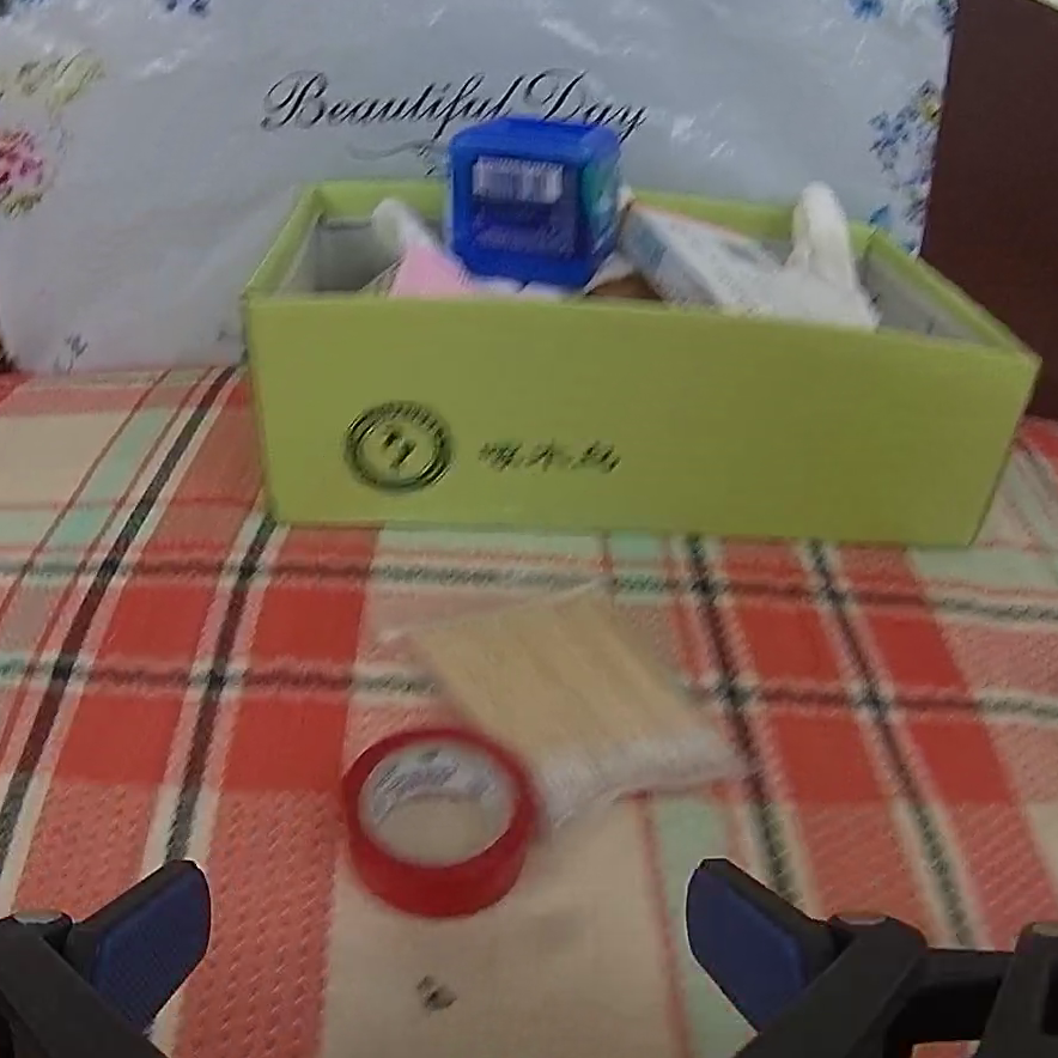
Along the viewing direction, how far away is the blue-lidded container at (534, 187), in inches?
approx. 11.0 in
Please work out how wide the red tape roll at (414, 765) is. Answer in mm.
approx. 45 mm
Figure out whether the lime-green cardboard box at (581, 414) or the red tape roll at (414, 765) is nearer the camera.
the red tape roll
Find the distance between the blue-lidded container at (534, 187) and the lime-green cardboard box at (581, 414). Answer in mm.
approx. 86 mm
